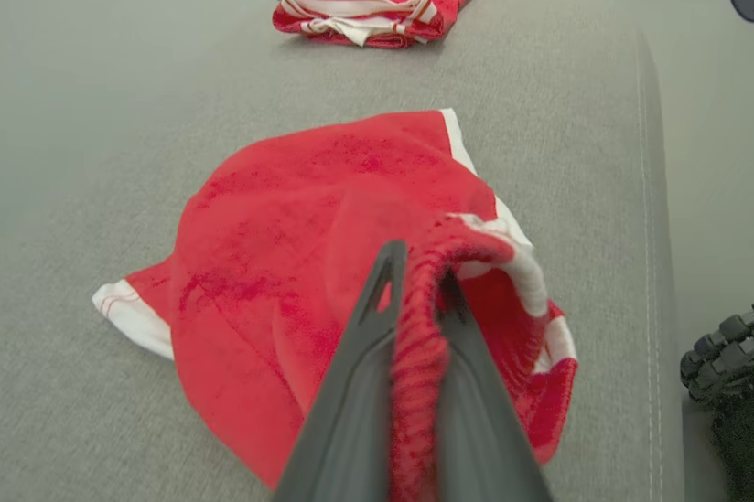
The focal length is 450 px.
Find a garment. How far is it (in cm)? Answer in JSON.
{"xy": [400, 5], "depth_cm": 40.3}
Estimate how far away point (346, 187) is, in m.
0.228
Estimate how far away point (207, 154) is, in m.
0.350
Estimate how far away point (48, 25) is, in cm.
60.0
